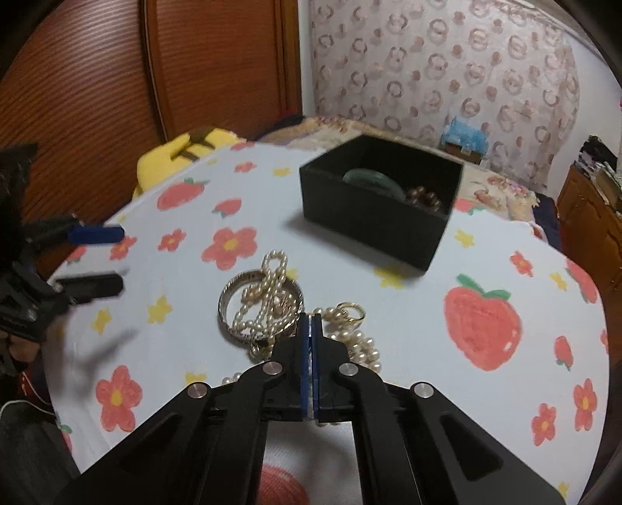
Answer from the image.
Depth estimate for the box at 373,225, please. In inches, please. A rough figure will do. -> 7 inches
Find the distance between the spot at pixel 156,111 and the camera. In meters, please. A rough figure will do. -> 0.62 meters
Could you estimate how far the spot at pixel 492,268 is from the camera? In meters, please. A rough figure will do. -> 0.18 meters
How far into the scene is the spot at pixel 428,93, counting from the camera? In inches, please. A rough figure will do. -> 54 inches
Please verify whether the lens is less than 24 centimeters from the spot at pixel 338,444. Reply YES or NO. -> YES
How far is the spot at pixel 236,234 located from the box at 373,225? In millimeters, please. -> 129 millimeters
